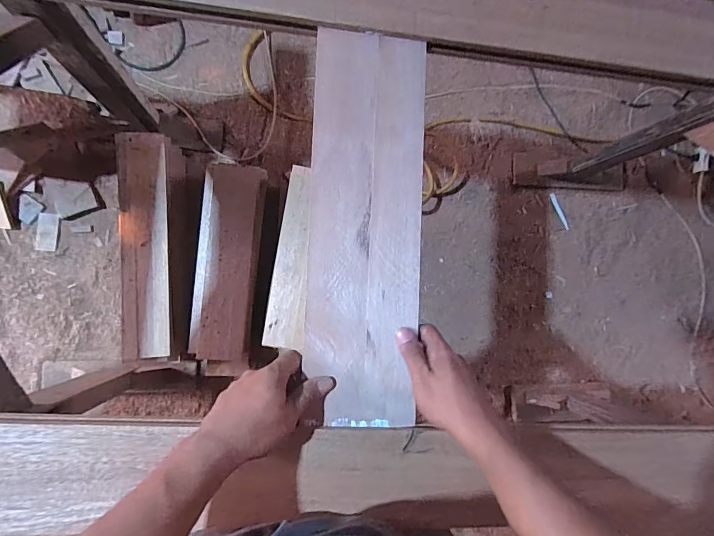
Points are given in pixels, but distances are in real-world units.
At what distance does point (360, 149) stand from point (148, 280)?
76.7 cm

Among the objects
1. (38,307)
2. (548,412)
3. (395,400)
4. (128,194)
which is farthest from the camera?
(548,412)

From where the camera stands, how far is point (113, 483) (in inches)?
16.59

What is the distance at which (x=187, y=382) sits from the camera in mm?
1180

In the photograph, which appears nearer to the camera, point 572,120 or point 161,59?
point 161,59

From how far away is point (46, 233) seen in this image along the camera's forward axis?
1.101 meters

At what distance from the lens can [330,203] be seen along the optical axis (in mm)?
476

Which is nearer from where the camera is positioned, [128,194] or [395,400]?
[395,400]

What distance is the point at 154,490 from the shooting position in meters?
0.322

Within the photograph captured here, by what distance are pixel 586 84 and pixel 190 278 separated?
4.552 feet

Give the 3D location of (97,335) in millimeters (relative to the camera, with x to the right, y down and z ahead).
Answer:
(-743, 194, 1153)

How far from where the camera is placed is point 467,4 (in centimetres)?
50.2

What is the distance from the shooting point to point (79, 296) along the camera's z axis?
1.129 meters

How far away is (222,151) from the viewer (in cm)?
119.5

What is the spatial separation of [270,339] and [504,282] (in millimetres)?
788

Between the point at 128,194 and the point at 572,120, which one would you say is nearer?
the point at 128,194

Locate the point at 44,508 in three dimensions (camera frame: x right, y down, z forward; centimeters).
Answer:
(-31.5, 24.3, 40.6)

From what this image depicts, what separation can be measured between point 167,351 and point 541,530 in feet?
2.995

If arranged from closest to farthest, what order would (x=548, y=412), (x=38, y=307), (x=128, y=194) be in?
1. (x=128, y=194)
2. (x=38, y=307)
3. (x=548, y=412)

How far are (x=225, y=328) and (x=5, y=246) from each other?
647 mm

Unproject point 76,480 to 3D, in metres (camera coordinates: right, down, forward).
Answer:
(-0.288, 0.219, 0.415)

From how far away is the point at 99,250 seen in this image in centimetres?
114.1

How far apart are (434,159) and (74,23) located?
942mm
